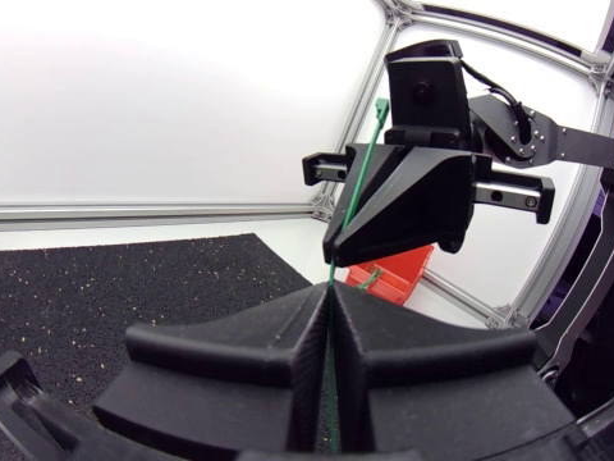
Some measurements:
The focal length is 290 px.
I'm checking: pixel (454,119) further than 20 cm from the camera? no
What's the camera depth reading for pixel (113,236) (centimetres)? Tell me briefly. Approximately 47 cm.
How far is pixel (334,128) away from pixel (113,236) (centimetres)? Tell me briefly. Somewhere around 71 cm.
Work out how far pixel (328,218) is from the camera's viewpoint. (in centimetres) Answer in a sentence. It's 97 cm away.
